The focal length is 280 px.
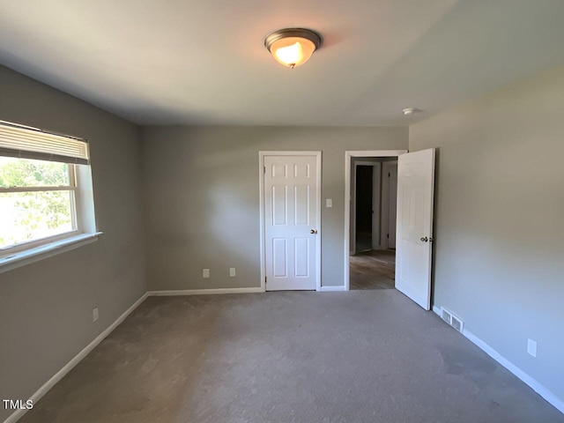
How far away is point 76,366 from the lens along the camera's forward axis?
7.86ft

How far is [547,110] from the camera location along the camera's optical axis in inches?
79.0

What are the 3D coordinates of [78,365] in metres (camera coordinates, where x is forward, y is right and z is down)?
(2.41, -1.77, 1.34)

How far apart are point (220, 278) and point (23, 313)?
227 cm

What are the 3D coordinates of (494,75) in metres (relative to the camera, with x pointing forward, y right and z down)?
(2.09, 1.61, -1.03)

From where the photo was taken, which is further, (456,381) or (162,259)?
(162,259)

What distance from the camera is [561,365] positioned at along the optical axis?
1.92 m

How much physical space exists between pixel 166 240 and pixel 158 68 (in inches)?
99.8

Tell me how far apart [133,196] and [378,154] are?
3382 millimetres

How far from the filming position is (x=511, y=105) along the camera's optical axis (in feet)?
7.49

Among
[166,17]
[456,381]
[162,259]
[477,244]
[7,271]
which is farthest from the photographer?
[162,259]

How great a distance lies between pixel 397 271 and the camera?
13.4 ft

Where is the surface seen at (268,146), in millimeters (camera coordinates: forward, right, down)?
(3887, -192, -912)

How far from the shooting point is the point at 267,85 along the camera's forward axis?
7.54 feet

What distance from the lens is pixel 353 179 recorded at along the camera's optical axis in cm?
595

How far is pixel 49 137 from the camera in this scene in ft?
7.30

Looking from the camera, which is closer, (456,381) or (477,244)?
(456,381)

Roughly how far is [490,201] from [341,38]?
79.8 inches

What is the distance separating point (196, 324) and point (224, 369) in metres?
0.91

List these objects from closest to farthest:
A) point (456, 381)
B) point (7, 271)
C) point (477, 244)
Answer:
point (7, 271) < point (456, 381) < point (477, 244)

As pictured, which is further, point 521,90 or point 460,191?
point 460,191

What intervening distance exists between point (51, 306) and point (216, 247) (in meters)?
1.99

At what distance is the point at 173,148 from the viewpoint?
3.79 meters
